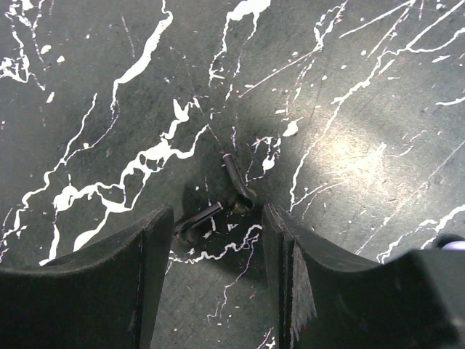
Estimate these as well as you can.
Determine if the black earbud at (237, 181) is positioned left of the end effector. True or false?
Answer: False
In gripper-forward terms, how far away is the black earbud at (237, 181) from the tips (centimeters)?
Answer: 1.7 cm more.
